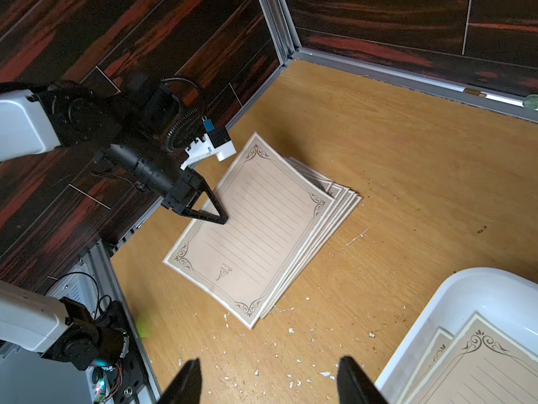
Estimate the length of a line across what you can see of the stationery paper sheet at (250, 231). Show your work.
Real span ≈ 27.1 cm
Endpoints: (208, 292), (295, 170)
Span in pixels = sqrt((295 - 208)^2 + (292 - 170)^2) = 150 px
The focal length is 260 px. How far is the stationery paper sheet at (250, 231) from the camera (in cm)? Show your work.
Depth = focal length * real span / span in pixels = 260 * 27.1 / 150 = 47.0 cm
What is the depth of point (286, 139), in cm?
59.4
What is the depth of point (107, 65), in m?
0.541
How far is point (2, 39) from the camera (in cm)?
44.1
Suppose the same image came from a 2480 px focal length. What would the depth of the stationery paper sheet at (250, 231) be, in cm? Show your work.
Depth = focal length * real span / span in pixels = 2480 * 27.1 / 150 = 448.1 cm
